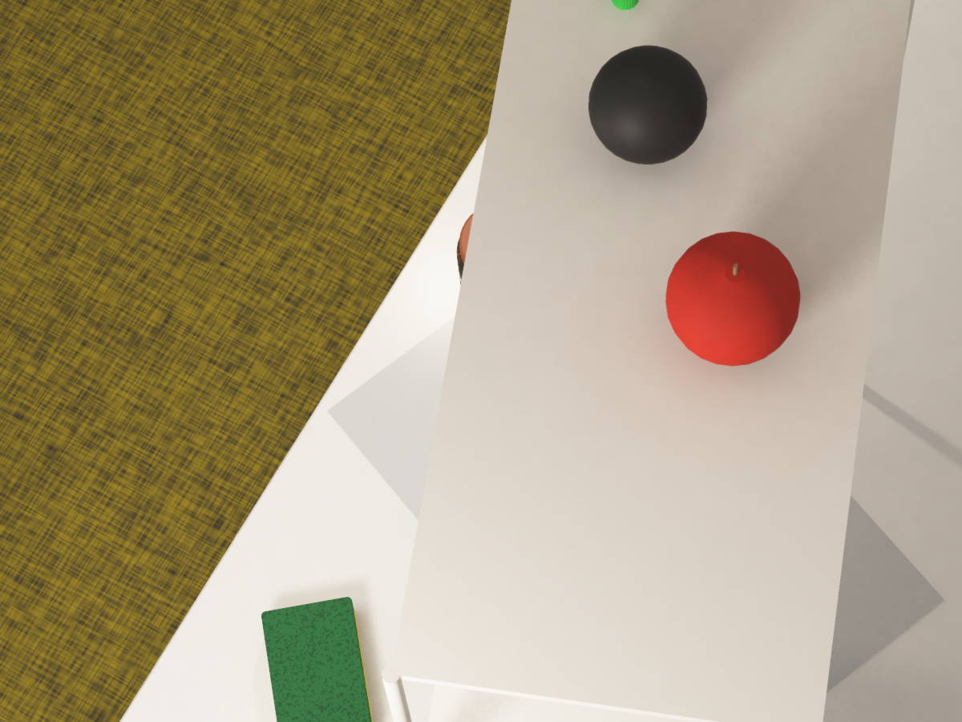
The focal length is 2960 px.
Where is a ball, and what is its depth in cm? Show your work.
Pixel: (648, 104)
Endpoints: (588, 104), (706, 104)
Apparent size = 706 - 588 = 118 px
True size ~ 6.5 cm
Depth = focal length * true size / apparent size = 2960 * 6.5 / 118 = 163.1 cm
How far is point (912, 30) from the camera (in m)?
2.491
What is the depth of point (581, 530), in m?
1.601
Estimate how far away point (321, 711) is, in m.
2.252
